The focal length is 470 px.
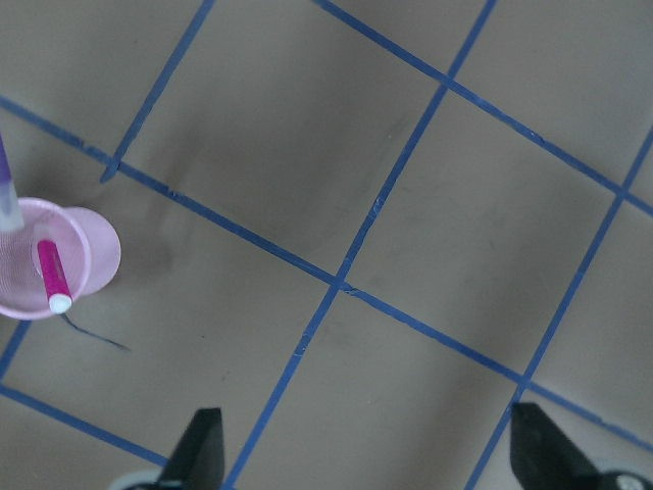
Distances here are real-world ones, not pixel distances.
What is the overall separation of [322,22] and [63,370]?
1.398ft

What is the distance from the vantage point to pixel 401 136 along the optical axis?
49.3 cm

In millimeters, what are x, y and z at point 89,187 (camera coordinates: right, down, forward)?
(-229, -55, 454)

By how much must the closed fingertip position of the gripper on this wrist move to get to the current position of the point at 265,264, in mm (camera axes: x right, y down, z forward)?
(-75, -38, 320)

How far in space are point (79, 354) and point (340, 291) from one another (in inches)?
10.35

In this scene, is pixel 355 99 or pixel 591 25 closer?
pixel 355 99

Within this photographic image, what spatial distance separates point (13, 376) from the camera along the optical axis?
0.45 metres

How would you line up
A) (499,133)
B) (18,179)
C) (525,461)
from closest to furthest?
(525,461) → (18,179) → (499,133)

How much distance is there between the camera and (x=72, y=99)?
17.63 inches

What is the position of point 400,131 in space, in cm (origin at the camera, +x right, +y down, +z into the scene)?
(7.5, -11.8, 49.2)

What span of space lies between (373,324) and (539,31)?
1.182ft

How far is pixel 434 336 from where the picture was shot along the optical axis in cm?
50.8

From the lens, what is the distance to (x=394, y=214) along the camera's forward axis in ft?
1.63

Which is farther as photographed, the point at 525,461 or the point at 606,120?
the point at 606,120

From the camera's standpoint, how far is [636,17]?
20.58 inches

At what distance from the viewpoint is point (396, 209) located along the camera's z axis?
1.627 ft

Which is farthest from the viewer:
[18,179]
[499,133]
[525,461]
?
[499,133]

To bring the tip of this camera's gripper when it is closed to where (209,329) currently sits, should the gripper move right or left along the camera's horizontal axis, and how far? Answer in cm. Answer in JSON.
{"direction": "left", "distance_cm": 13.1}

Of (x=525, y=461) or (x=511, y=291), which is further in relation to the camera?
(x=511, y=291)

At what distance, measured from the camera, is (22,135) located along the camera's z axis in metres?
0.44

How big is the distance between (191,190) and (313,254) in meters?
0.14

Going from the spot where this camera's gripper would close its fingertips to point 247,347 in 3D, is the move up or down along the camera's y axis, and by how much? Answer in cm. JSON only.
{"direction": "down", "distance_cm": 4.6}

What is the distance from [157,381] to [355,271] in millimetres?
227

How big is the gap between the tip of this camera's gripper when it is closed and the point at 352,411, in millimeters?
360

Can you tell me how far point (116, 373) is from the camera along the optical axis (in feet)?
1.53

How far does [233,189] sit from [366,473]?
1.081 feet

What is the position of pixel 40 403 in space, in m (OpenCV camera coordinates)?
(-0.279, 0.154, 0.457)
